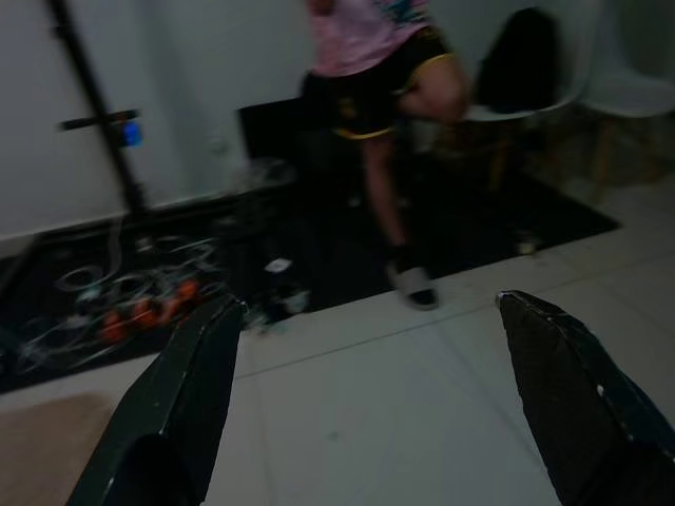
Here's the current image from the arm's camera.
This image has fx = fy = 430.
### What depth does the camera see the point at [423, 72] at? Roughly is fine. Spell it out.
one hundred seven centimetres

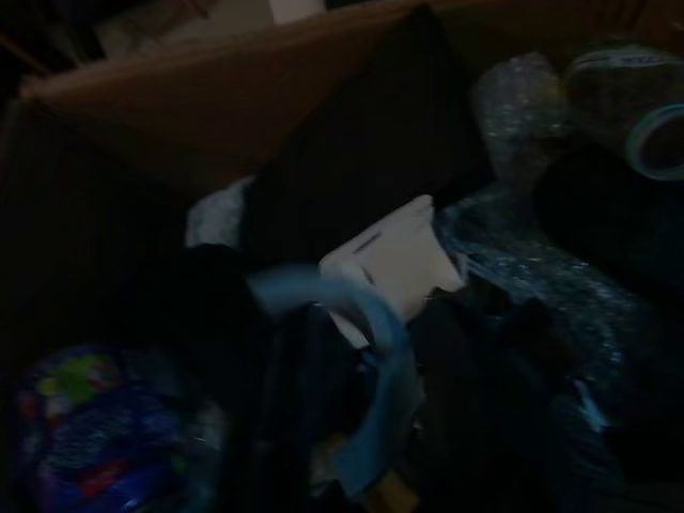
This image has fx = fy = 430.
### What depth does the camera see the point at [80, 262] at? Roughly is fine. Spell it out.
thirty-two centimetres

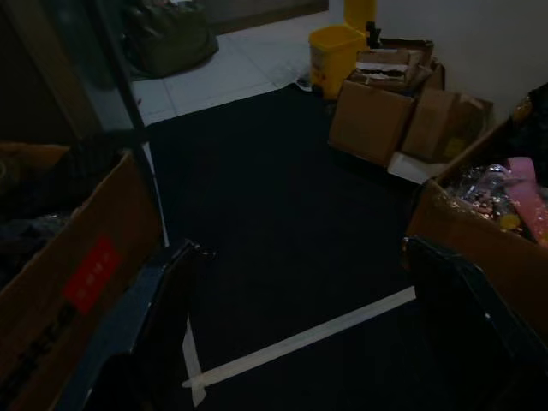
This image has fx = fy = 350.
### What depth does the camera see the point at [312, 75] at? Roughly is fine. Spell it out.
one hundred sixty-eight centimetres

